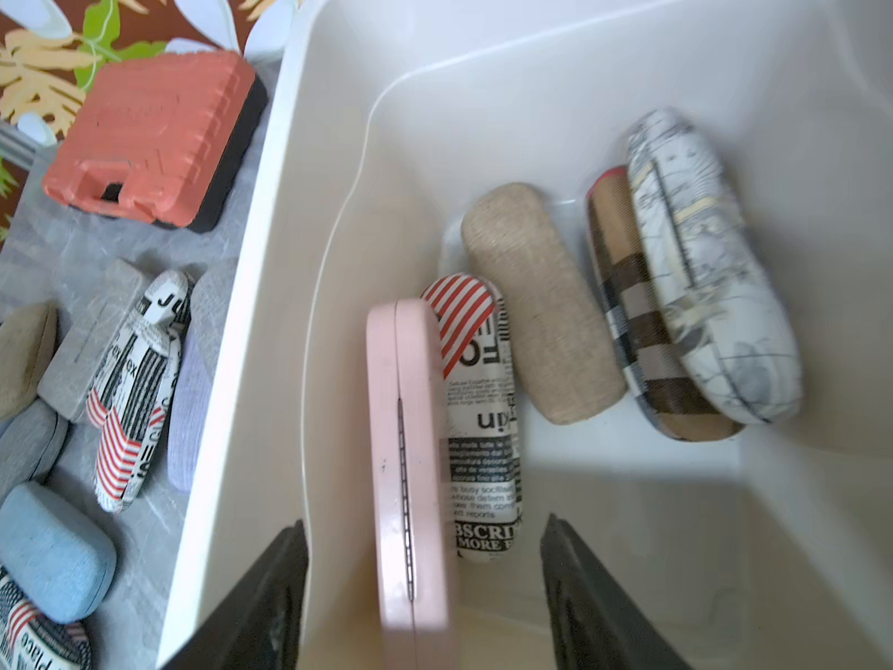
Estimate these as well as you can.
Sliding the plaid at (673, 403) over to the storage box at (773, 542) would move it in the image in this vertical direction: down.
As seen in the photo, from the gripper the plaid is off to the right.
